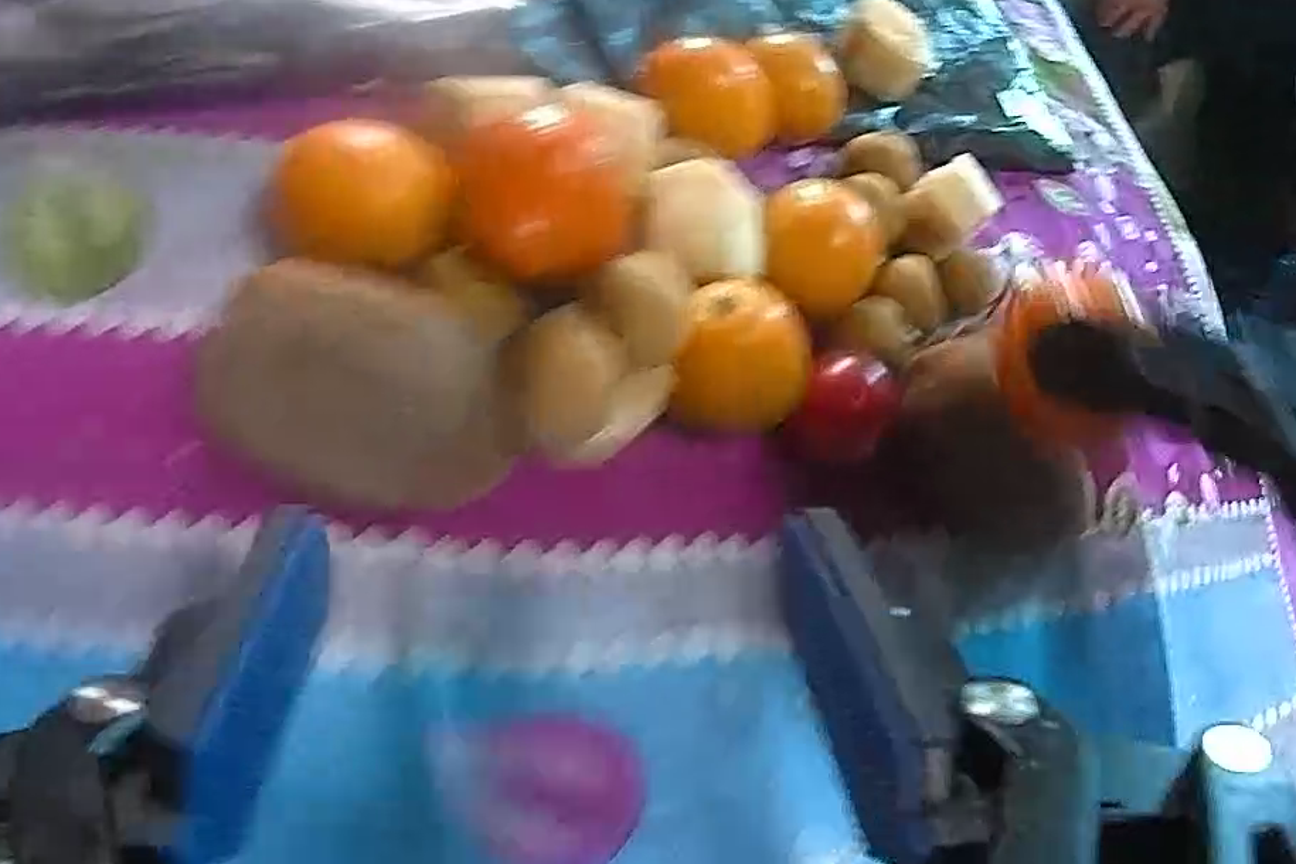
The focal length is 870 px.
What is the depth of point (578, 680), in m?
0.179
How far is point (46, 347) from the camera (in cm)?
17.9
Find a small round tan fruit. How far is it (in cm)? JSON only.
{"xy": [639, 291], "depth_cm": 18.1}
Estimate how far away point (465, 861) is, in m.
0.154
